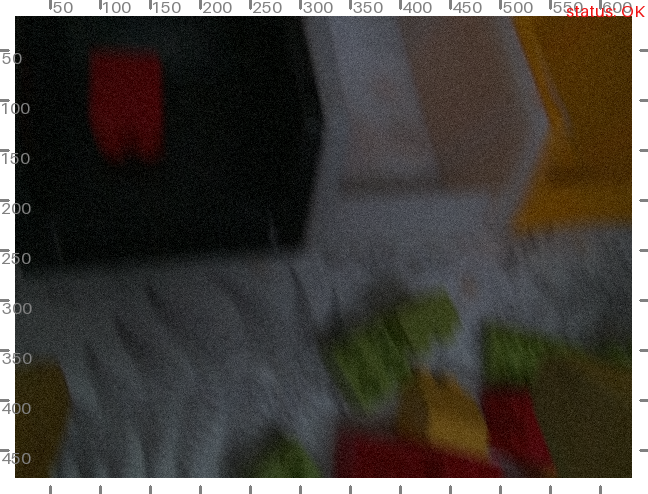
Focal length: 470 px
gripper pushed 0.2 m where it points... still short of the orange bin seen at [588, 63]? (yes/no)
yes

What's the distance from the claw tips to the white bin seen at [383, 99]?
0.243 m

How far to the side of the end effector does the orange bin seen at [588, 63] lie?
right 0.209 m

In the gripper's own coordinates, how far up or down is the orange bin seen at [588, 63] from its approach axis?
up 0.020 m

